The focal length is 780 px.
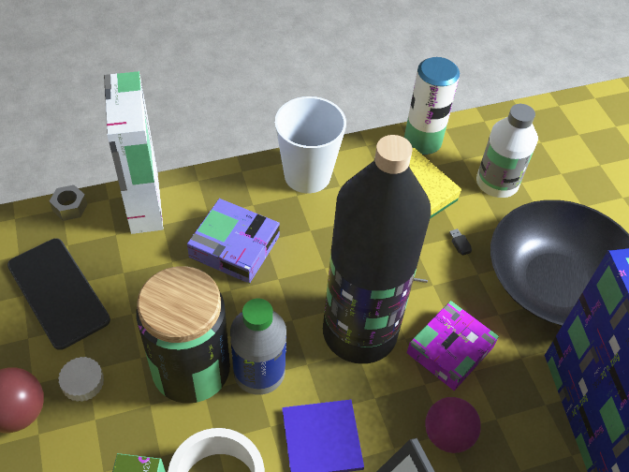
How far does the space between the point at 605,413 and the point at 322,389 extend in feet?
0.95

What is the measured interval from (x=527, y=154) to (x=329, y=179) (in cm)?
25.2

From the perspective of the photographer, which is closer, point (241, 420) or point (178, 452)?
point (178, 452)

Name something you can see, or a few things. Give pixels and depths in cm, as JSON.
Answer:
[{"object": "box", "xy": [133, 151], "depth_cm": 85.6}, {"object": "bottle", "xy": [374, 254], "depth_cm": 70.9}, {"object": "cup", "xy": [309, 130], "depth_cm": 102.4}]

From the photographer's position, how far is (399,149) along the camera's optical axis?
0.66 meters

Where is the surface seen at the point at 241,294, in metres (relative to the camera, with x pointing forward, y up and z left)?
(0.929, -0.070, 0.088)

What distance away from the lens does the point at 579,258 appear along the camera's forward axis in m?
0.98

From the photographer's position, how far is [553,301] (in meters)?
0.94

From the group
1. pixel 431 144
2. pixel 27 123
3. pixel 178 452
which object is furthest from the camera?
pixel 27 123

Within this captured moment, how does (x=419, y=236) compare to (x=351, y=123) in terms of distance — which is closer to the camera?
(x=419, y=236)

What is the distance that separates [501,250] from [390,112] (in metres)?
1.27

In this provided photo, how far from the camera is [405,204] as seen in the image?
26.87 inches

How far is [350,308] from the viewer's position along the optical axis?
2.609 feet

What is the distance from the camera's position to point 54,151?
80.23 inches

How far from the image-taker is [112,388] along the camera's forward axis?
33.49 inches

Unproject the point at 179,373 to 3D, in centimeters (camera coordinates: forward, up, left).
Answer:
(78.0, -13.8, 13.6)

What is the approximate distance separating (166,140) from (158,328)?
141.3 cm

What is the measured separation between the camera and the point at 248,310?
2.513ft
